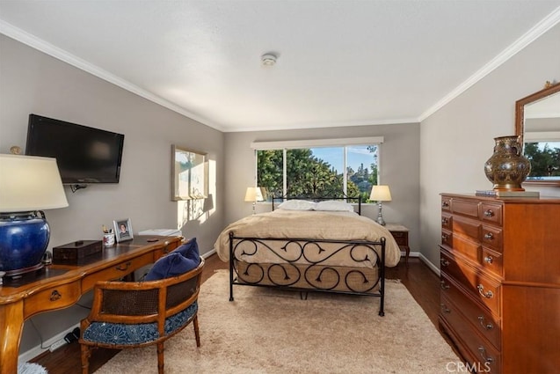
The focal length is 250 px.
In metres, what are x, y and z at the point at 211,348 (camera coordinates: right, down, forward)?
(-0.58, 1.37, 2.14)

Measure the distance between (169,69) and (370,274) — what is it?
3.09m

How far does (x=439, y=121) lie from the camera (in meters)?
3.91

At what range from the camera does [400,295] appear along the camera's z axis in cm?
312

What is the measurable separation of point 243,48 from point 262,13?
51 cm

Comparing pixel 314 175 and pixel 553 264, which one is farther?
pixel 314 175

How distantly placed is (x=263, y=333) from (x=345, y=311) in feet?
3.10

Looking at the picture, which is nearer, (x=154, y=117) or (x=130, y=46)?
(x=130, y=46)

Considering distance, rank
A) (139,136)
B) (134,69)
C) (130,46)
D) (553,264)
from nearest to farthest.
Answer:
(553,264), (130,46), (134,69), (139,136)

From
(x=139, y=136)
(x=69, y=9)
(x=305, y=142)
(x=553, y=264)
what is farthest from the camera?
(x=305, y=142)

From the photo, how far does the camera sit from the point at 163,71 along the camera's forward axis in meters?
2.73

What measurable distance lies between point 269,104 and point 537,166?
3.10m

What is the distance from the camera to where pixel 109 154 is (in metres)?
2.67

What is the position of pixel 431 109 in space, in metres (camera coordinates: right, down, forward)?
(2.47, -1.27, 4.12)

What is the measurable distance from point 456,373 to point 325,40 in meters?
2.76

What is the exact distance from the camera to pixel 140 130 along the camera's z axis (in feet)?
10.7

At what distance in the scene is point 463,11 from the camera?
1762mm

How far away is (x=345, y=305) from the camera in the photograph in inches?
112

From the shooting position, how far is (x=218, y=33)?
2016mm

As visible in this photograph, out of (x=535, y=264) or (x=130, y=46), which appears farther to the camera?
(x=130, y=46)

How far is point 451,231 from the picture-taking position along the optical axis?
87.1 inches

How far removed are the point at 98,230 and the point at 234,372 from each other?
1991 millimetres

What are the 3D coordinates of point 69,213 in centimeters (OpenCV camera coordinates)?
(-197, 25, 237)
